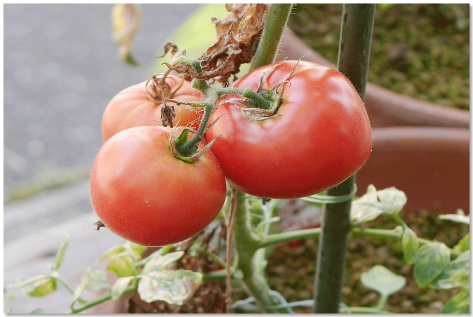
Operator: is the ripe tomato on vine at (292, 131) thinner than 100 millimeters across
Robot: Yes.
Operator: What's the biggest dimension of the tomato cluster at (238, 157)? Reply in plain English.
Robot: Maybe 138 millimeters.
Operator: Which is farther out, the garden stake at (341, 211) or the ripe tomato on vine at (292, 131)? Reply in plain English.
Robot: The garden stake is further away.
